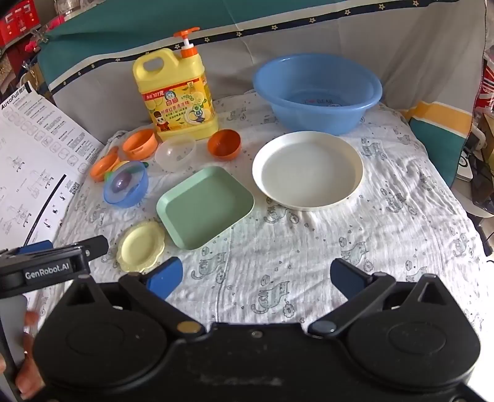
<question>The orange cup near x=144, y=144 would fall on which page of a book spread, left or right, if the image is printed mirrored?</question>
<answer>Right</answer>
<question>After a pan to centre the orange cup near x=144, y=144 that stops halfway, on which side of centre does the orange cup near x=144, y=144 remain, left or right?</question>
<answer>Left</answer>
